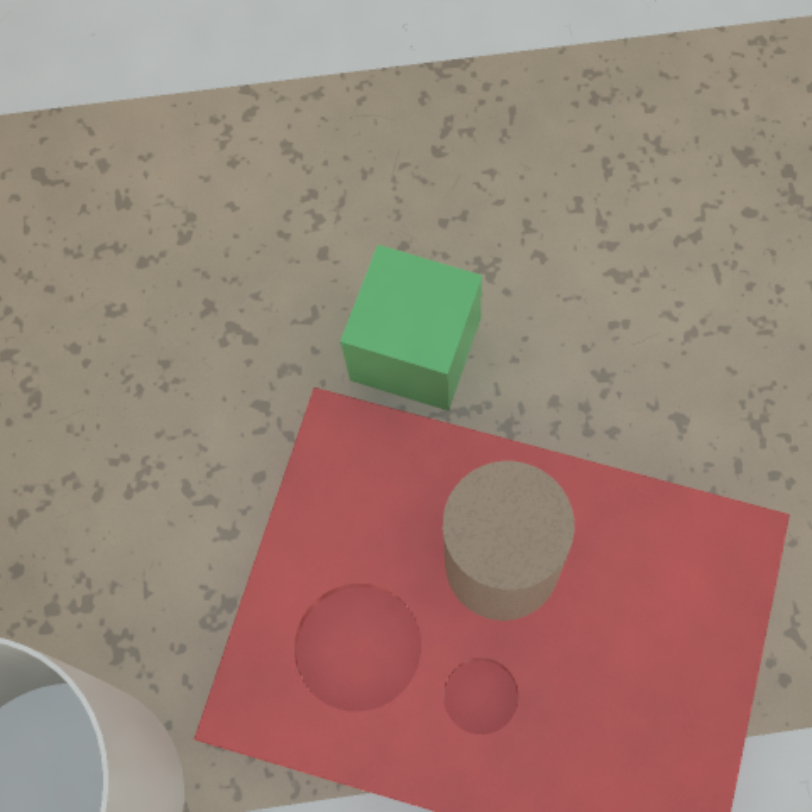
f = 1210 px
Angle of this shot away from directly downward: 19 degrees
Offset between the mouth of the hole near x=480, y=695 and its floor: 0.008 m
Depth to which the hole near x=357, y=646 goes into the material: 0.007 m
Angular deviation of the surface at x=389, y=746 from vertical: 90 degrees
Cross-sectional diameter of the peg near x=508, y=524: 0.040 m
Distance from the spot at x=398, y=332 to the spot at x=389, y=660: 0.114 m
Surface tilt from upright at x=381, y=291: 90 degrees
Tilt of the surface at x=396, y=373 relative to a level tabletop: 90 degrees
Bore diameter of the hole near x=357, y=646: 0.044 m
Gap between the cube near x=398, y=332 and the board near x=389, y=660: 0.007 m
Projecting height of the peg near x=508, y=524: 0.058 m
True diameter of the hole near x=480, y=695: 0.026 m
